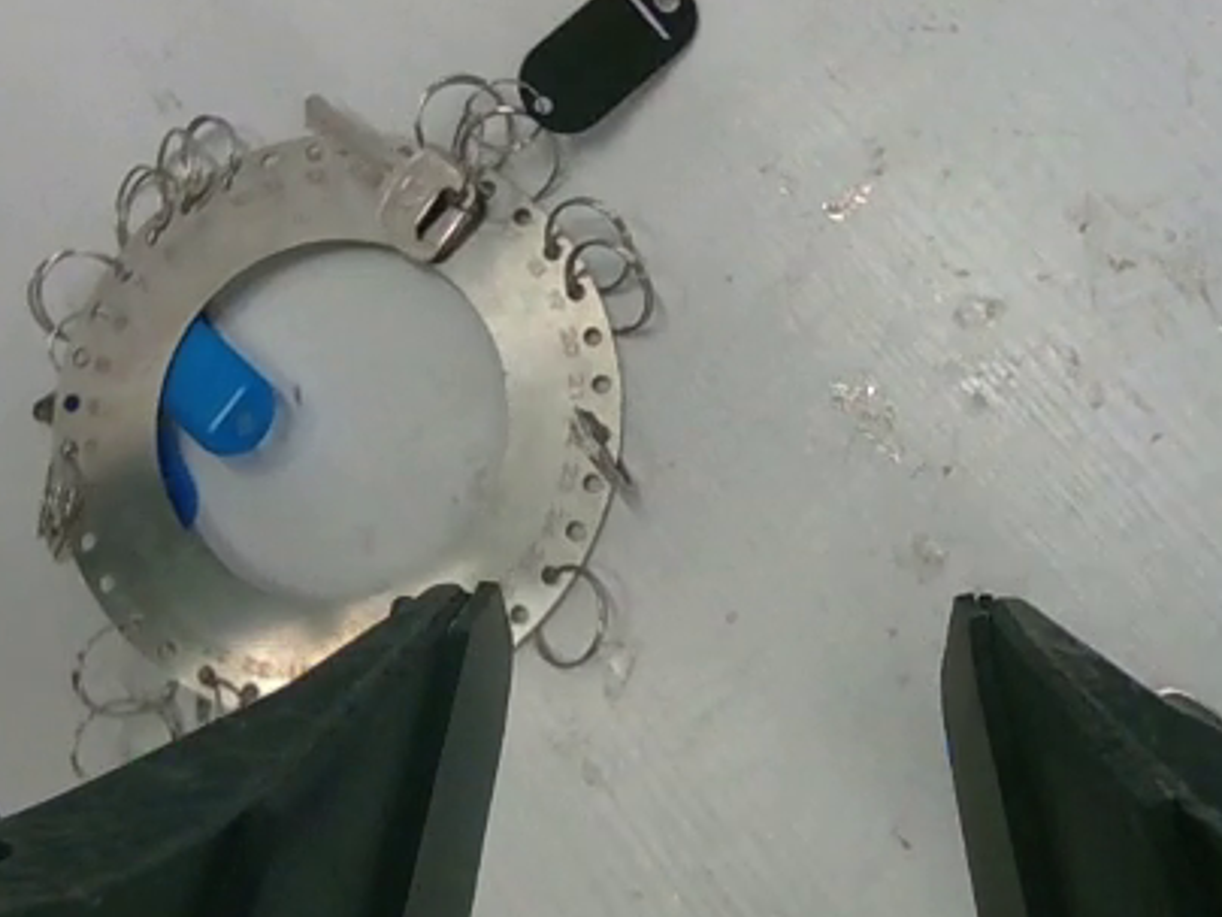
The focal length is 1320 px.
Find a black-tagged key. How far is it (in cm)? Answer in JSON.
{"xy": [627, 34], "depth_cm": 30.4}
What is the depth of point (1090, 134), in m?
0.291
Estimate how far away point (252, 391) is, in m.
0.313
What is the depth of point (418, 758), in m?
0.115
